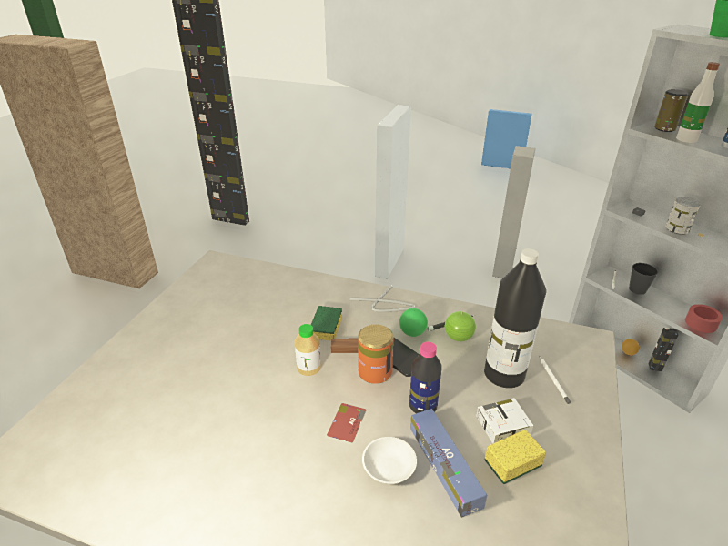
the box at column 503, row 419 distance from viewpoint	100.5 cm.
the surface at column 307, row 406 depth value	106.9 cm.
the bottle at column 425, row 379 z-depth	99.3 cm.
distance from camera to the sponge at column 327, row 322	124.4 cm.
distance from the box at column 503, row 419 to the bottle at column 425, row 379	17.1 cm.
